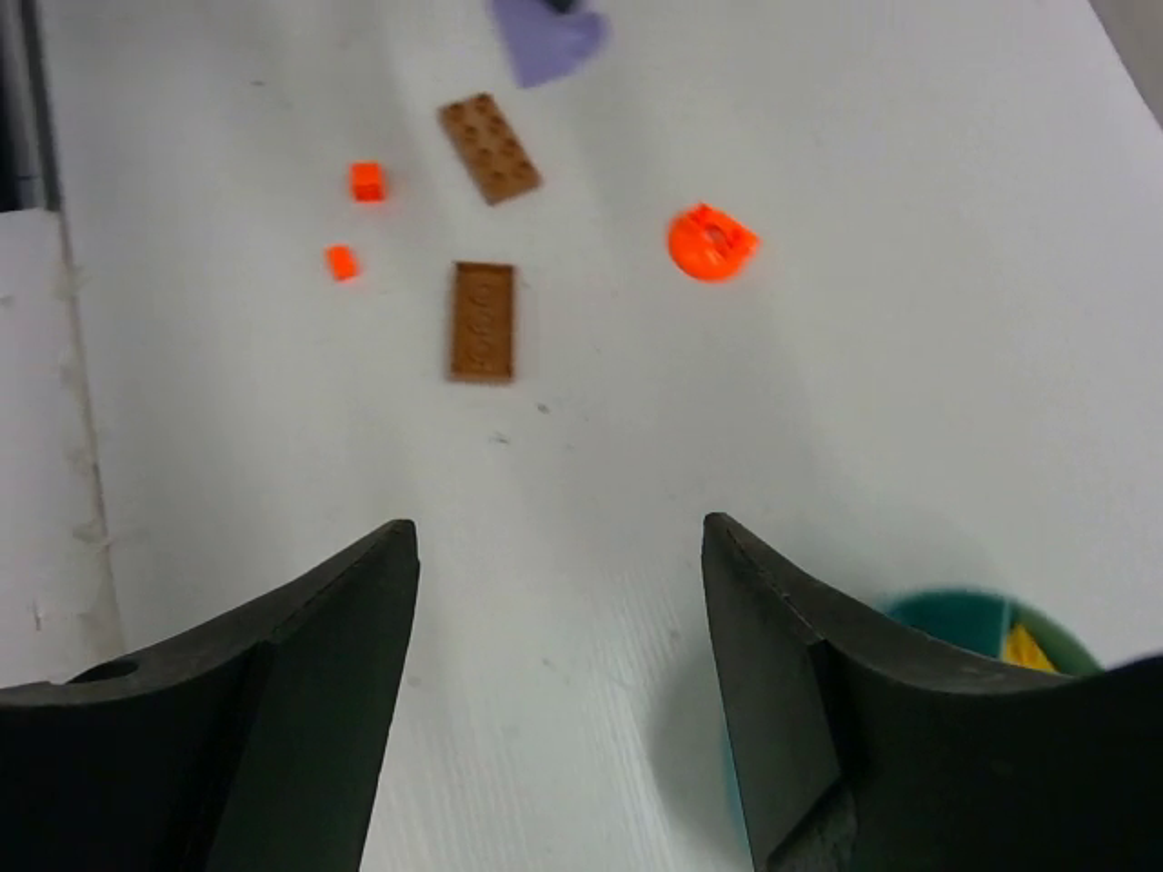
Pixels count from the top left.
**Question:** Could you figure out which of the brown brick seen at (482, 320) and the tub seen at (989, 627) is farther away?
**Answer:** The brown brick is farther.

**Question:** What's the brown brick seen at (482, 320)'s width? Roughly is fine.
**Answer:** roughly 3 cm

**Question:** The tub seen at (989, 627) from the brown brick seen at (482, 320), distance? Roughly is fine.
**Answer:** I get 27 cm.

